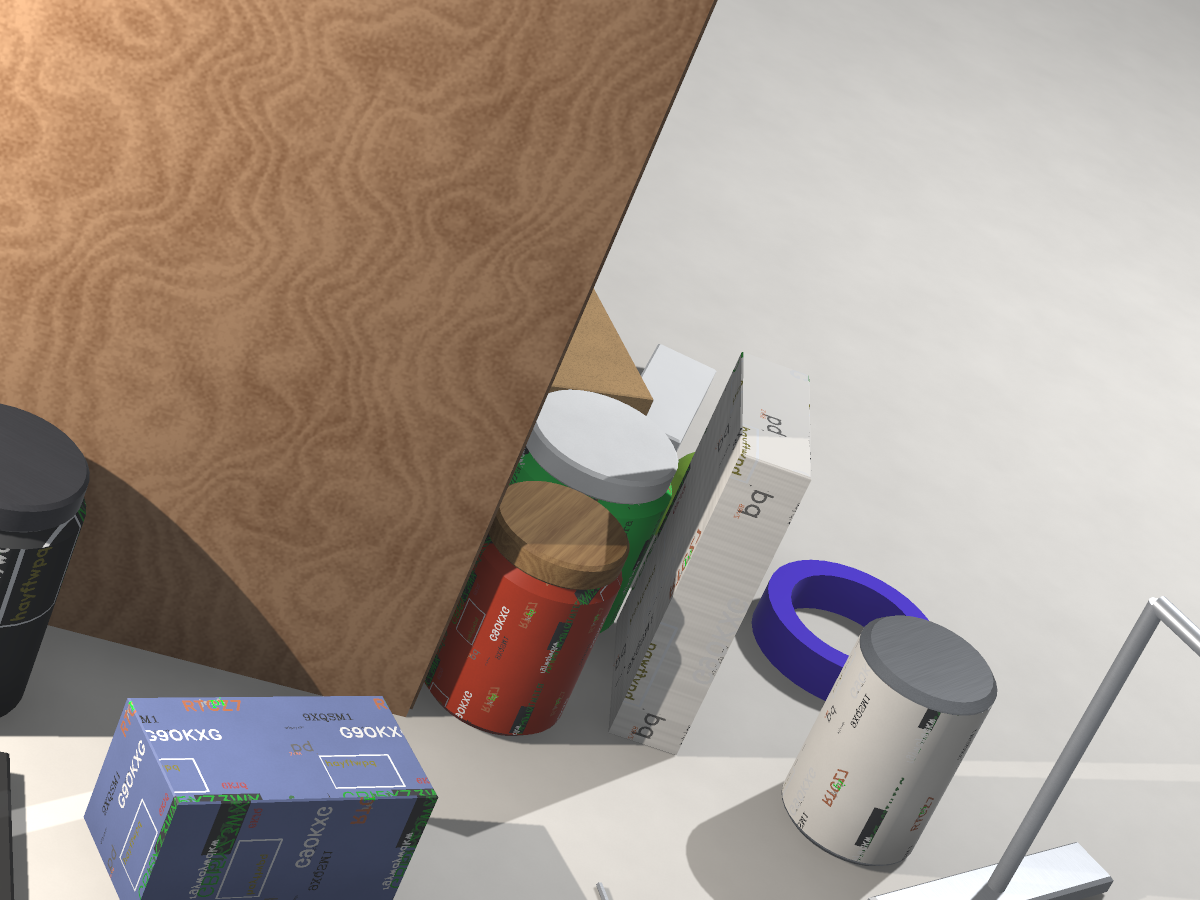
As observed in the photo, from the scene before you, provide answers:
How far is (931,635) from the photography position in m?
1.58

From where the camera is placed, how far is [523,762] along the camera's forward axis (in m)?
1.56

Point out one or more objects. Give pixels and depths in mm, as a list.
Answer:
- can (888, 740): 1544 mm
- box (258, 799): 1343 mm

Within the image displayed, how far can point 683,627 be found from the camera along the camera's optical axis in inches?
61.66

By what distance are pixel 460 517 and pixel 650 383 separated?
1.326ft

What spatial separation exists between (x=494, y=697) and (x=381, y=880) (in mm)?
161

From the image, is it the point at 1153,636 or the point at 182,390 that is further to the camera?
the point at 1153,636

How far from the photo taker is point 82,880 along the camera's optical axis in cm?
137.0

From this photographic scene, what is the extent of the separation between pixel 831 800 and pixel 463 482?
25.8cm

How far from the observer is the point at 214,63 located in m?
1.35

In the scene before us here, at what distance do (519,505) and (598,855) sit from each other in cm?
17.4

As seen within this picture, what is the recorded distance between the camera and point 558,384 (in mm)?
1744

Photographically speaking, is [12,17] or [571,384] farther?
[571,384]

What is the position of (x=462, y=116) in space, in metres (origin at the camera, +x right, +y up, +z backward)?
(-0.060, 0.145, -1.371)

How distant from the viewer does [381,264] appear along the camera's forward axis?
141.0 cm

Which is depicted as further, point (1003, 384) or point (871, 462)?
point (1003, 384)

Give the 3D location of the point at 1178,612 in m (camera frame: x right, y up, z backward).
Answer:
(0.274, -0.077, -1.494)

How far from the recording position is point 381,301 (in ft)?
4.66
